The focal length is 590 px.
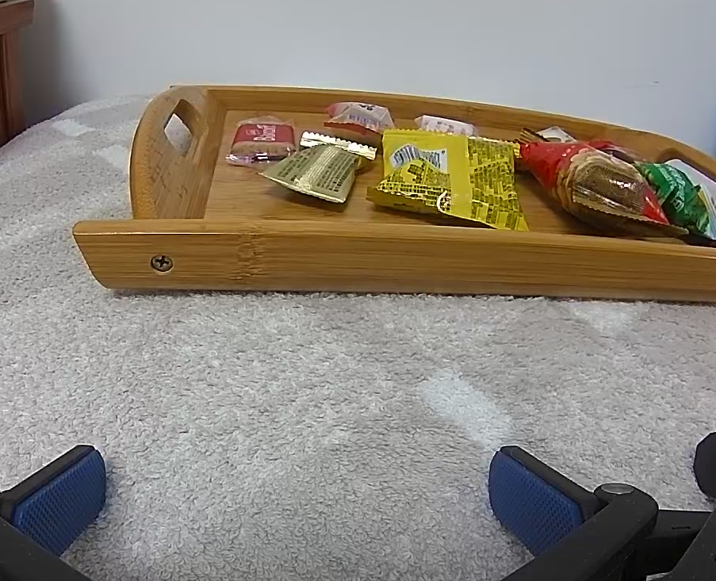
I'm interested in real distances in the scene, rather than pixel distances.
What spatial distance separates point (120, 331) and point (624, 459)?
0.564 feet

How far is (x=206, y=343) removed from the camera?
0.633ft

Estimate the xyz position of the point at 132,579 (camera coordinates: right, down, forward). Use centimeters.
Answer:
(-5.1, 6.7, 11.8)

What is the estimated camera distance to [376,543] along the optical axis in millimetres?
134

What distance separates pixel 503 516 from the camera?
5.36 inches

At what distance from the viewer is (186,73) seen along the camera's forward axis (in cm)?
57.2

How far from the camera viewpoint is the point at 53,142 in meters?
0.39

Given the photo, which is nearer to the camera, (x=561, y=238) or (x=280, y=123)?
(x=561, y=238)

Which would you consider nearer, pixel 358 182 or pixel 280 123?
pixel 358 182

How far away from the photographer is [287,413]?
0.556 ft

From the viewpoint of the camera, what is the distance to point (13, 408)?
0.525 feet

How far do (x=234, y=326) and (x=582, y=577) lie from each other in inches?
6.02

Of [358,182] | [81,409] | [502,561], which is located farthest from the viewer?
[358,182]

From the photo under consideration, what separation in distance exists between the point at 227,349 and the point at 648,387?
0.15 m

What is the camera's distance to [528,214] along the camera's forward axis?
0.29 metres

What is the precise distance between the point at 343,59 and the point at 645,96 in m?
0.36

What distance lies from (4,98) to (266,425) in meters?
0.45

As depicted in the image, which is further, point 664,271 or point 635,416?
point 664,271

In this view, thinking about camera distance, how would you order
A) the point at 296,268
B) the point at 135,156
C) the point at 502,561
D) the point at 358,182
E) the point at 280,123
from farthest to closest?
the point at 280,123 → the point at 358,182 → the point at 135,156 → the point at 296,268 → the point at 502,561

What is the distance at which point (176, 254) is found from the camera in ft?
0.66

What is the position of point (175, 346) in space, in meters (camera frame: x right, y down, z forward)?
(-0.060, 0.019, 0.190)

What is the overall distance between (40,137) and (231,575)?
415 millimetres

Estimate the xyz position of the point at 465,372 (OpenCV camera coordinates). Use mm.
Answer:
(36, 26, 192)
